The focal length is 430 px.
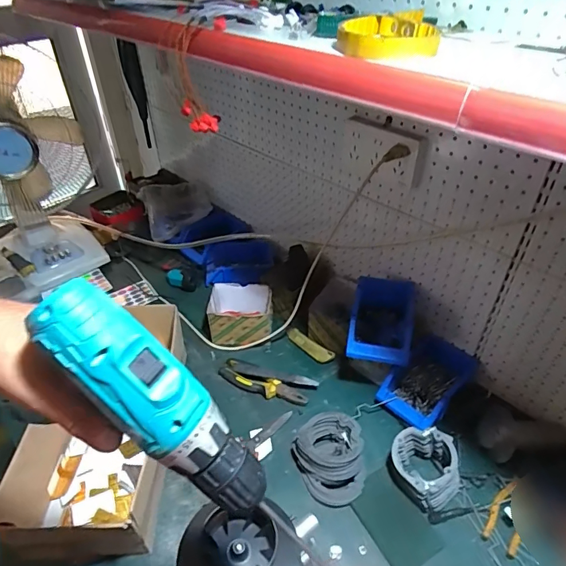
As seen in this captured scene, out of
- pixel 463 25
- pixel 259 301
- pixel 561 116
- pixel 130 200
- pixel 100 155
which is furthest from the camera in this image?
pixel 130 200

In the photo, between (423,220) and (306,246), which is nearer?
(423,220)

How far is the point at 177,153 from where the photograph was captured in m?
1.624

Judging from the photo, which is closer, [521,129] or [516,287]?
[521,129]

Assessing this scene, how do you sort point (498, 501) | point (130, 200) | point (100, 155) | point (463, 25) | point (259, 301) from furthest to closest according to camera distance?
point (130, 200), point (100, 155), point (259, 301), point (498, 501), point (463, 25)

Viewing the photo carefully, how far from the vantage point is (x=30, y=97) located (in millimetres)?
1063

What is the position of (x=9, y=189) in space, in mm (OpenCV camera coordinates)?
(-644, -219, 1008)

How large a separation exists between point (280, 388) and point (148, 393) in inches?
25.56

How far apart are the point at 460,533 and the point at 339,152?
71.4 centimetres

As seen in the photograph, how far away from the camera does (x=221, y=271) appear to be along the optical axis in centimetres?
110.5

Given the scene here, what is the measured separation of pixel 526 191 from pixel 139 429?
0.635m

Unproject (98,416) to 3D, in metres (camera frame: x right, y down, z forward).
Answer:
(-0.119, 0.086, 0.275)

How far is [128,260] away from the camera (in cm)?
125.6

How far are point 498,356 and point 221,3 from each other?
747 mm

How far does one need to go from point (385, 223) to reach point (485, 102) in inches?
20.14

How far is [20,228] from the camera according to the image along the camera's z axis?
1.198m

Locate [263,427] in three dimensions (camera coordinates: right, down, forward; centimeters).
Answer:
(-3.8, 27.8, 82.4)

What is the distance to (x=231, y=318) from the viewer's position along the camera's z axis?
3.106ft

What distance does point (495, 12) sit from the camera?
57.1cm

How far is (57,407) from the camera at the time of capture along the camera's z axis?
270 millimetres

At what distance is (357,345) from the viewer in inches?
31.35

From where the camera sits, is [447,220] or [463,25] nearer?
[463,25]

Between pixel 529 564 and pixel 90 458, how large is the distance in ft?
2.374
